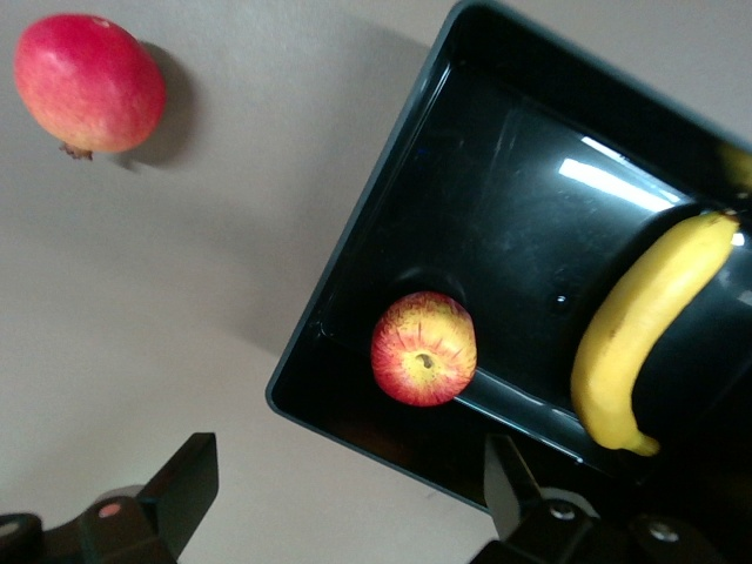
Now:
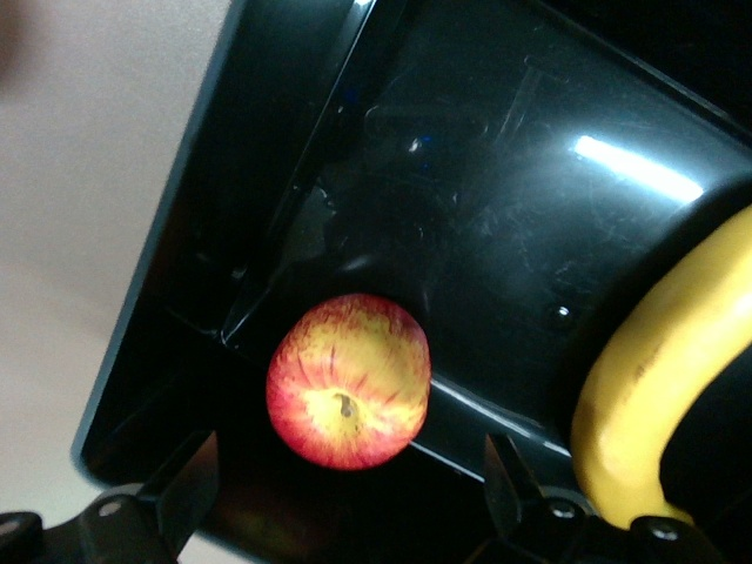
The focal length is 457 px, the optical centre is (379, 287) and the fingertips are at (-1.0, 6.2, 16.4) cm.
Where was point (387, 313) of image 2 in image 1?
[446, 302]
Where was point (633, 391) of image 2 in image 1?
[609, 347]
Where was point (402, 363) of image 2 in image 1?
[462, 332]
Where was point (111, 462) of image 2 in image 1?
[282, 399]
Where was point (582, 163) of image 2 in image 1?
[568, 200]
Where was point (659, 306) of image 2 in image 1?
[623, 291]
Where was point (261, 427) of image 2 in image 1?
[359, 385]
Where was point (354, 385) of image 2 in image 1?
[434, 346]
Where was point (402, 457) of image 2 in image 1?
[452, 407]
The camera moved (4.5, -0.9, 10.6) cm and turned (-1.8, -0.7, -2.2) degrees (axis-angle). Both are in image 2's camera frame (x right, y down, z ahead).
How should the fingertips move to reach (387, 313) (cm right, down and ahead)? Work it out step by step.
In image 1: (446, 302)
Lens distortion: small
Without the rotation = (446, 302) rotated by (1.8, 0.7, 2.2) degrees = (451, 290)
Parallax in x = 451 - 387 = 64 px
Pixels from centre = 451 - 379 = 72 px
Depth = (focal length * move right - pixels from centre * move ahead) / parallax = (457 * 4.5 - 72 * 10.6) / 64 = (2056.5 - 763.2) / 64 = 1293.3 / 64 = 20.2 cm
Right of the camera = (x - centre x) * depth / focal length = (387 - 379) * 20.2 / 457 = 0.4 cm
Down from the camera = (y - centre y) * depth / focal length = (313 - 287) * 20.2 / 457 = 1.1 cm
From the fingertips = (right, down, depth) - fingertips = (0.4, 1.1, 20.2) - (-1.0, 6.2, 16.4) = (1.4, -5.1, 3.8) cm
Between the fingers? no
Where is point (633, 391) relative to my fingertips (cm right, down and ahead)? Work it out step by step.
In image 1: (609, 347)
Lens distortion: small
Without the rotation = (609, 347) rotated by (1.8, 0.7, 2.2) degrees = (613, 342)
Parallax in y = 342 - 391 = -49 px
Pixels from centre = 342 - 287 = 55 px
Depth = (focal length * move down - pixels from centre * move ahead) / parallax = (457 * (-0.9) - 55 * 10.6) / (-49) = (-411.3 - 583) / (-49) = -994.3 / (-49) = 20.3 cm
Right of the camera = (x - centre x) * depth / focal length = (633 - 379) * 20.3 / 457 = 11.3 cm
Down from the camera = (y - centre y) * depth / focal length = (391 - 287) * 20.3 / 457 = 4.6 cm
From the fingertips = (right, down, depth) - fingertips = (11.3, 4.6, 20.3) - (-1.0, 6.2, 16.4) = (12.3, -1.6, 3.9) cm
Between the fingers? no
